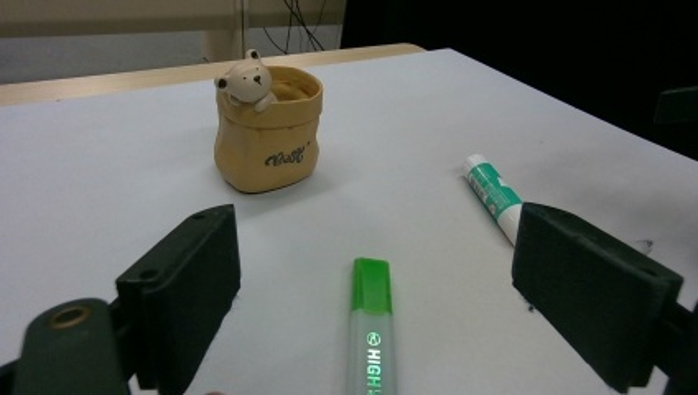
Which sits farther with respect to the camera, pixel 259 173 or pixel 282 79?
pixel 282 79

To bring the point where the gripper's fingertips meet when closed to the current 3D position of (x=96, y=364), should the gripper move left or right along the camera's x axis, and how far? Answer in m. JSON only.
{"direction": "left", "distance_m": 0.045}

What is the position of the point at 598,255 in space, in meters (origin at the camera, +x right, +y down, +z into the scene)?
(0.051, 0.012, 0.072)

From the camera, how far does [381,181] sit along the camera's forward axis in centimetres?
32.1

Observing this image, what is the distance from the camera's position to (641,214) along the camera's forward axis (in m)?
0.344

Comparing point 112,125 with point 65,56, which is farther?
point 65,56

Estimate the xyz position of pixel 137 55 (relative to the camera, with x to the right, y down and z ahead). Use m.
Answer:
(-1.205, -0.815, 2.021)

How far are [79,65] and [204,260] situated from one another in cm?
233.2

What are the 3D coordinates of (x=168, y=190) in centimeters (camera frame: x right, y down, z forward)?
(-13.7, -0.6, 27.2)

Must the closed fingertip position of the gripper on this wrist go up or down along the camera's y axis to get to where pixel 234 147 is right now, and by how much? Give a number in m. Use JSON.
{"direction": "up", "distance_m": 0.044}

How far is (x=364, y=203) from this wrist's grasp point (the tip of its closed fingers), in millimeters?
182

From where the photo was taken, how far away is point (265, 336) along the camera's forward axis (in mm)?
196

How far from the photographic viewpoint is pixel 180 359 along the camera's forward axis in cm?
6.8

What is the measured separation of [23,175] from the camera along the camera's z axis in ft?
0.852

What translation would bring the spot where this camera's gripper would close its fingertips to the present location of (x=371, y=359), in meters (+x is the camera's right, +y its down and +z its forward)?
(0.002, 0.075, 0.068)

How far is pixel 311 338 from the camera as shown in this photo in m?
0.199

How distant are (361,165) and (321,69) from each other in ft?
0.748

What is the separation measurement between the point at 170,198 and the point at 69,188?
7.0 cm

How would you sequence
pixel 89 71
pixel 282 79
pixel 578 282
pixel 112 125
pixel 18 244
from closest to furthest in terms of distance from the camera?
1. pixel 578 282
2. pixel 18 244
3. pixel 282 79
4. pixel 112 125
5. pixel 89 71

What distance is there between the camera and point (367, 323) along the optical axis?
19.7 cm

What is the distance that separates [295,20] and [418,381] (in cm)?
182.8

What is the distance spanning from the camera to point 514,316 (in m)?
0.231

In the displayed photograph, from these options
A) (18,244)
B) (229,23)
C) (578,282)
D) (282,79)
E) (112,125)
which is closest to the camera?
(578,282)

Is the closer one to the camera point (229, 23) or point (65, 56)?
point (229, 23)

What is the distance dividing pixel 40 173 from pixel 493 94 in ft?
1.739

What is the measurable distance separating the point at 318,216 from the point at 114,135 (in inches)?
7.89

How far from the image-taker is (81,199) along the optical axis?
0.250 metres
